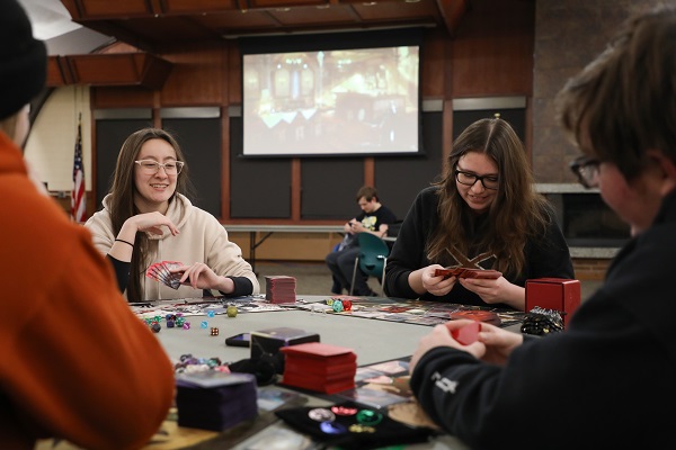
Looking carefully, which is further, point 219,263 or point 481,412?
point 219,263

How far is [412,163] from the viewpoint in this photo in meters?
9.97

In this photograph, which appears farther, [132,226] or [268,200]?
[268,200]

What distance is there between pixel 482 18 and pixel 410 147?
2.18 metres

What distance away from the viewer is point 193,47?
10.8m

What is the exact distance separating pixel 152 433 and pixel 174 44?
10733 millimetres

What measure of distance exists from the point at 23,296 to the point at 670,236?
81 cm

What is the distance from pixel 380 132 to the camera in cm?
992

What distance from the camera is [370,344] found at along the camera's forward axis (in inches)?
68.8

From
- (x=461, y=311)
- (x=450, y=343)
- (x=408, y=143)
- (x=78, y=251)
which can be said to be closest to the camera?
(x=78, y=251)

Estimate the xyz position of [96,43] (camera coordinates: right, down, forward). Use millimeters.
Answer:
(-4260, -3208, 11508)

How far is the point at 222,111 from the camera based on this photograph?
10.7 meters

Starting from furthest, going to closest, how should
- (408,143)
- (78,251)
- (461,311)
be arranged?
1. (408,143)
2. (461,311)
3. (78,251)

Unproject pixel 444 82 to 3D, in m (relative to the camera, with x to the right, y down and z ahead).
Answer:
(1.61, -2.15, 9.85)

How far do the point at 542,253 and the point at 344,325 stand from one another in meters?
0.98

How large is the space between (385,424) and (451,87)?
9.21 meters

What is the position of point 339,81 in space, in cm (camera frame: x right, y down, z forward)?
(3, -220, 999)

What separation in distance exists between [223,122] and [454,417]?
1007cm

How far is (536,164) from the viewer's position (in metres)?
8.80

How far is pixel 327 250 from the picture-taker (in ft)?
33.9

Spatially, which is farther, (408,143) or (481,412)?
(408,143)

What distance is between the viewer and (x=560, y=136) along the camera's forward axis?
876 centimetres

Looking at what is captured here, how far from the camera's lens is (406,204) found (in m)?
10.1
